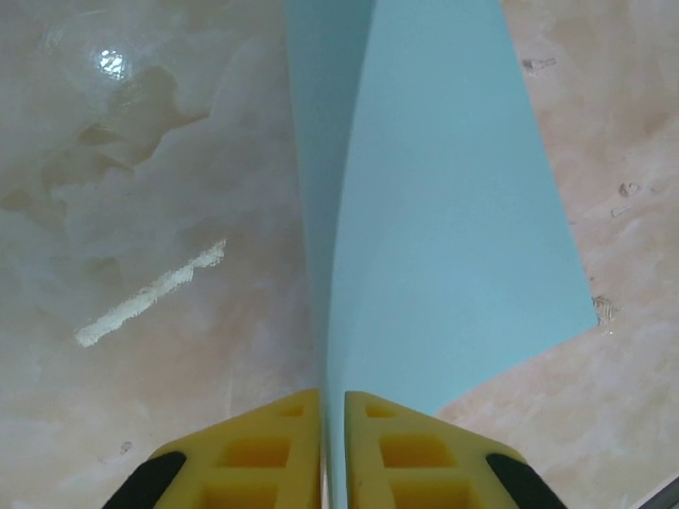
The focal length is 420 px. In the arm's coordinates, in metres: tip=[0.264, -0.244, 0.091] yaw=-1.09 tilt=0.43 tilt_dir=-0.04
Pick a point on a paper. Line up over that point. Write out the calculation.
Paper: pixel (449, 280)
Spot straight below the gripper: (293, 325)
Offset right in the picture ≈ 0.067 m
Offset up in the picture ≈ 0.017 m
Picture right, in the arm's axes = (cos(yaw), sin(yaw)) = (cos(-1.09), sin(-1.09)) = (0.462, -0.887)
Picture up, in the arm's axes = (-sin(yaw), cos(yaw)) = (0.887, 0.462)
Move = offset right · picture right + offset up · picture up = 0.067 · (0.462, -0.887) + 0.017 · (0.887, 0.462) = (0.046, -0.052) m
Goal = tip + move = (0.264, -0.244) + (0.046, -0.052) = (0.310, -0.296) m
Distance to move = √(0.046² + (-0.052)²) = 0.069 m
Lined up already (within 0.02 m)? 0.069 ≥ 0.02, so no
